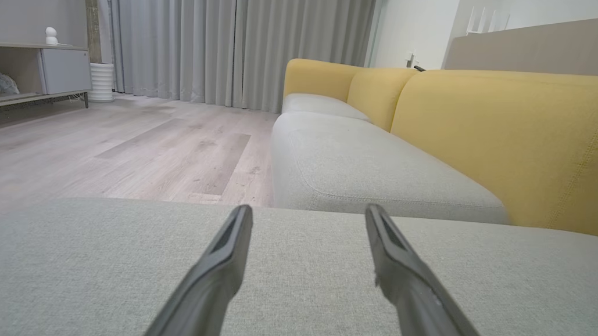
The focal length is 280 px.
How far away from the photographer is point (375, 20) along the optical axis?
3.306m

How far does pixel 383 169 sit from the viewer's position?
0.728 m

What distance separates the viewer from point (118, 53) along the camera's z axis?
3343 mm

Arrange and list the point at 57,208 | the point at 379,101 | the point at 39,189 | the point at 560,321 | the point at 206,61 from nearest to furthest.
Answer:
1. the point at 560,321
2. the point at 57,208
3. the point at 39,189
4. the point at 379,101
5. the point at 206,61

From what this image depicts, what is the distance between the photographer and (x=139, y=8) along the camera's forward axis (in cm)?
323.0

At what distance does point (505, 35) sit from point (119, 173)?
6.164 feet

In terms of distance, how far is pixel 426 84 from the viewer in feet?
4.414

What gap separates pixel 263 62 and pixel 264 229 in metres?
3.417

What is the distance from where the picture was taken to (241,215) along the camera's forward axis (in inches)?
3.83

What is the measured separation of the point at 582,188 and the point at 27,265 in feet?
3.149

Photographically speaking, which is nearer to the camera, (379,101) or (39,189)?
(39,189)

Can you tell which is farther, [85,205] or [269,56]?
[269,56]

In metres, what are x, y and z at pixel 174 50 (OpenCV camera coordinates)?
(-1.434, -1.354, 3.376)

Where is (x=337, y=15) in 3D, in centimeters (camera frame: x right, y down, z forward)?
(44.3, -176.0, 337.8)

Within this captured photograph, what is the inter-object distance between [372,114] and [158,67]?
2704 millimetres

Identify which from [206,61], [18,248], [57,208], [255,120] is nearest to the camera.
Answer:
[18,248]

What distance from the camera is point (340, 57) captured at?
3.518 metres

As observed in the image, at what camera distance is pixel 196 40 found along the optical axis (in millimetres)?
3366

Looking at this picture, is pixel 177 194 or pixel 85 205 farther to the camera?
pixel 177 194

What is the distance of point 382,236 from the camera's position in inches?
3.26

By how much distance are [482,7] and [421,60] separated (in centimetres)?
46.9

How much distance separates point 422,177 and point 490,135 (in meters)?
0.330

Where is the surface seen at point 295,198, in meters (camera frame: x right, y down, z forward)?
(-0.008, 0.071, 0.665)
